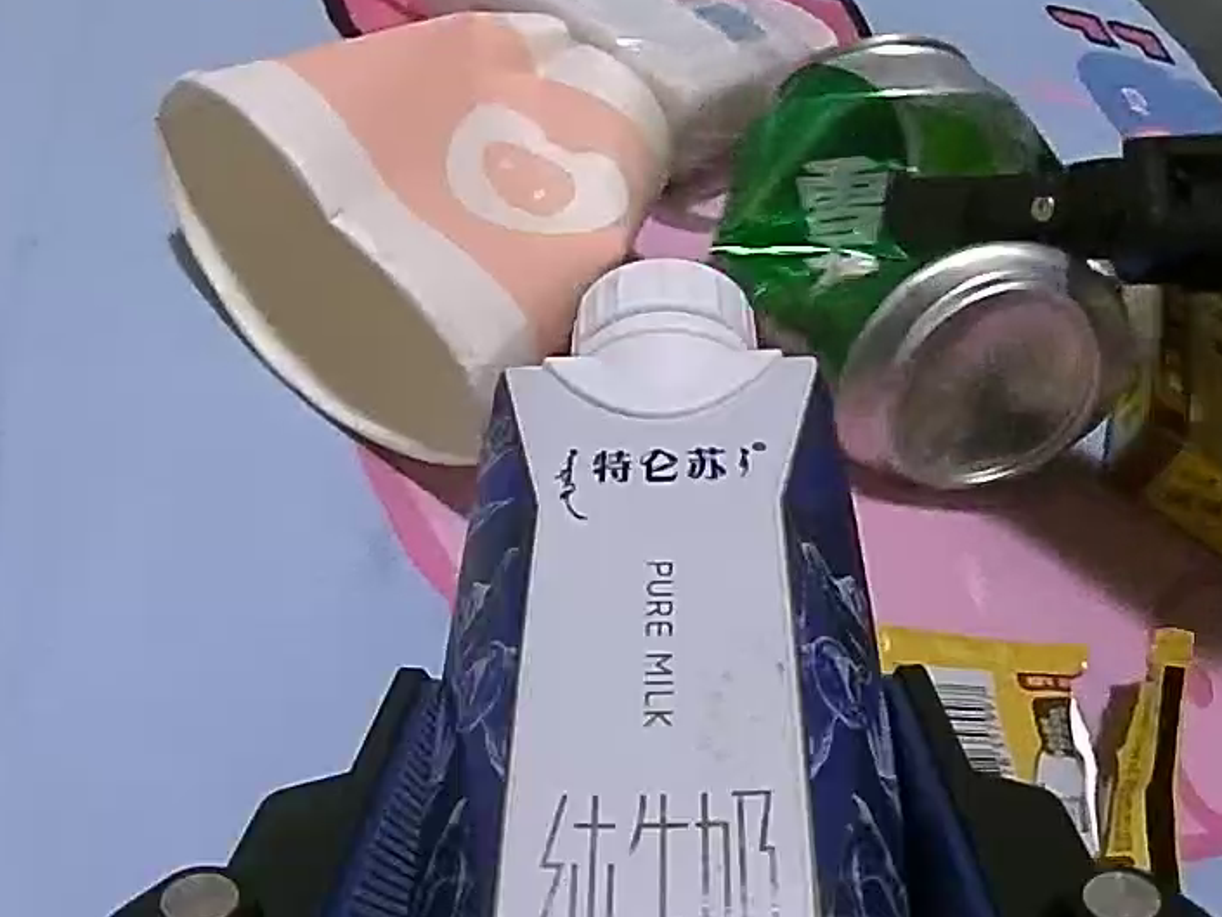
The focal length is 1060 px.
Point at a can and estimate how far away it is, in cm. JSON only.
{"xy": [983, 359], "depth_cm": 19.6}
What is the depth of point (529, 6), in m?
0.252
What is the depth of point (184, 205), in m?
0.189
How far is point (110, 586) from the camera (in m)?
0.157
